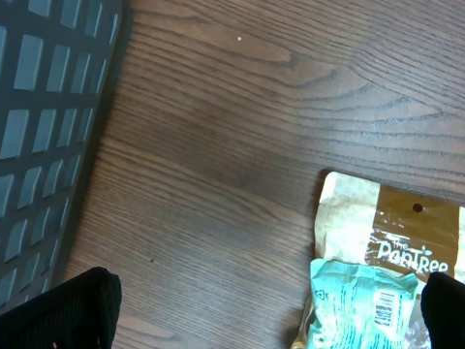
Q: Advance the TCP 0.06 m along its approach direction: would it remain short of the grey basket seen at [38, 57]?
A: Yes
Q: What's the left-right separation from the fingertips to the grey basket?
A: Left 0.111 m
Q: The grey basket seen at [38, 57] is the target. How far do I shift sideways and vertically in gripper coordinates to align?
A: Left 0.111 m and up 0.057 m
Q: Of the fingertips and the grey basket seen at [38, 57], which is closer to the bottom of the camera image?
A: The fingertips
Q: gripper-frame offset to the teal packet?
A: Right 0.074 m, down 0.114 m and forward 0.101 m
